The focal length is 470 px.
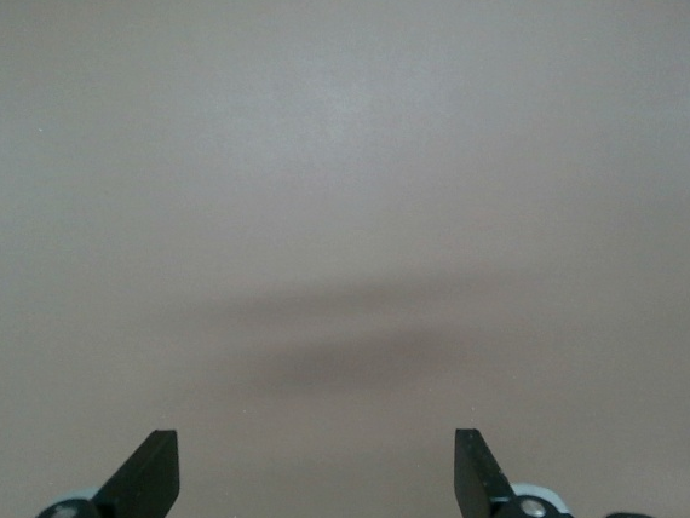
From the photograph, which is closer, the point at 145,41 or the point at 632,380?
the point at 145,41

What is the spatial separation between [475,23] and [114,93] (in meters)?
0.41

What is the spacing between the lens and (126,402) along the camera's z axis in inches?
23.23

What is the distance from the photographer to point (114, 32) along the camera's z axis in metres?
0.52

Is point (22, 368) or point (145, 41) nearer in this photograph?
point (145, 41)

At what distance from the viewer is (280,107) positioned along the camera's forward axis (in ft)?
1.75

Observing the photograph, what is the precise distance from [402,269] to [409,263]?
0.01 m

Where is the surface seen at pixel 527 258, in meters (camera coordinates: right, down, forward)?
(0.220, -0.001, 0.565)

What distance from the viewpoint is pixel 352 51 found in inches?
20.62

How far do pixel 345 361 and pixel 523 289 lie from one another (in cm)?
23.5

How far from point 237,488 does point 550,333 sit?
0.45 metres

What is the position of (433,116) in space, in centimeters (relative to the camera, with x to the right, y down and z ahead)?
(10.2, -16.3, 53.6)

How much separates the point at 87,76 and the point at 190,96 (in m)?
0.12

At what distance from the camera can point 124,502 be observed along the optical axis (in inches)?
4.54

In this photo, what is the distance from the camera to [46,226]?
55.3 centimetres

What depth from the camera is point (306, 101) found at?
20.96 inches

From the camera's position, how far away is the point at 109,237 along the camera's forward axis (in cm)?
55.6

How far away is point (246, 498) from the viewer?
2.011 feet

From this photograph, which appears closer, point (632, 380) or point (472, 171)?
point (472, 171)

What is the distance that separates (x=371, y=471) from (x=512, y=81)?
0.51 metres

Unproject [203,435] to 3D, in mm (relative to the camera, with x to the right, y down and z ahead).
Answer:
(-180, 225, 598)
